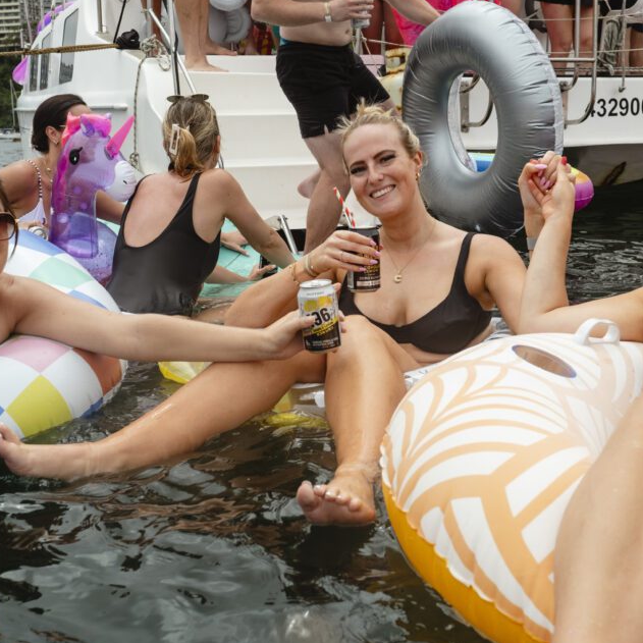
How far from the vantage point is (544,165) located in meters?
2.54

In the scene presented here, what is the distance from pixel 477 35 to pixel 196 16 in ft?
7.90

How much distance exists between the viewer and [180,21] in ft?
21.1

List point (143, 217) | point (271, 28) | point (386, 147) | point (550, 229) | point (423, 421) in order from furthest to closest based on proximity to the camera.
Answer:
point (271, 28) > point (143, 217) > point (386, 147) > point (550, 229) > point (423, 421)

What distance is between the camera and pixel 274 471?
2603 millimetres

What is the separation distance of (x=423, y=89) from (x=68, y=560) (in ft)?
13.6

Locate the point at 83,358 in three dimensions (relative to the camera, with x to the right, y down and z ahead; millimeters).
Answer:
(-775, 119, 2877)

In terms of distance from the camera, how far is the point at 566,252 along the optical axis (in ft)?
8.18

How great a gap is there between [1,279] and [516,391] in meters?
1.63

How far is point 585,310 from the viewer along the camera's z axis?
88.5 inches

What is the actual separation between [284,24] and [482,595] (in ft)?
11.0

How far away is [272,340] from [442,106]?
133 inches

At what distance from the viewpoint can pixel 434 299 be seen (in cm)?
289

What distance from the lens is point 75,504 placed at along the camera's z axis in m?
2.38

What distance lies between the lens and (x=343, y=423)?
2520 mm

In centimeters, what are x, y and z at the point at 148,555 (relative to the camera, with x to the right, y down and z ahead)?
(-42, 56, 213)

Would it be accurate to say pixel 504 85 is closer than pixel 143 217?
No

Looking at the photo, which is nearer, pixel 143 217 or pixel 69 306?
pixel 69 306

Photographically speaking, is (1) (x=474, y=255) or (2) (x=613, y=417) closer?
(2) (x=613, y=417)

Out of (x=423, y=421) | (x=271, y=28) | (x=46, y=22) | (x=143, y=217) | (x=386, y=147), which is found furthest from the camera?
(x=46, y=22)

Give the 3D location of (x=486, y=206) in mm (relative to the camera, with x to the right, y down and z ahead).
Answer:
(939, -655, 5029)

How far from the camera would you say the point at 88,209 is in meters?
4.21

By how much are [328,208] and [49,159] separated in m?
1.53
